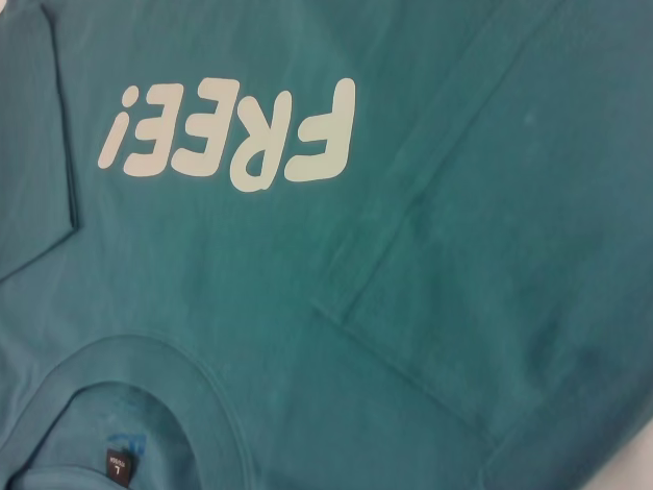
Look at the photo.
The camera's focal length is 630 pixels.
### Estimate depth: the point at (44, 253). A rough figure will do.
approximately 39 centimeters

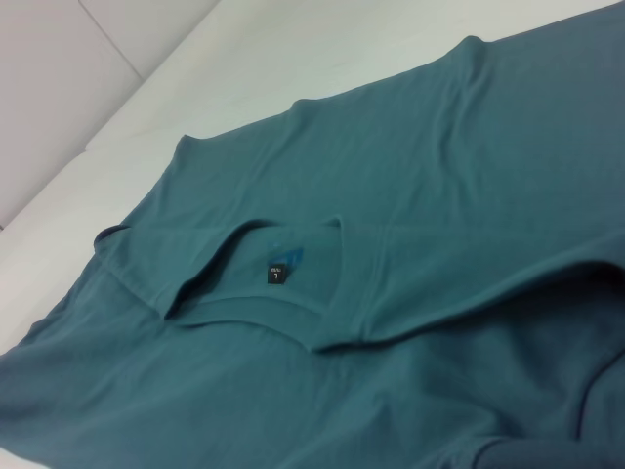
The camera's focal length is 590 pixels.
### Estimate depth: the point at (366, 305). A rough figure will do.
approximately 35 centimeters

